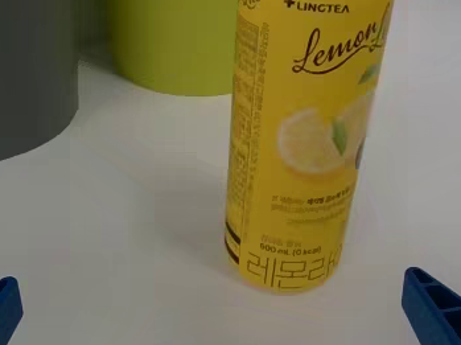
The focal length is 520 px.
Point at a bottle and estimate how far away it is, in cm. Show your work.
Pixel: (304, 86)
Edges: (235, 45), (380, 67)
Apparent size = sqrt((380 - 235)^2 + (67 - 45)^2) = 147 px
Physical size: about 6.0 cm
Depth = focal length * physical size / apparent size = 520 * 6.0 / 147 = 21.2 cm
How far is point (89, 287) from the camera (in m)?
0.264
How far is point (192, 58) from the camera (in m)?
0.429
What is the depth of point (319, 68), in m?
0.197
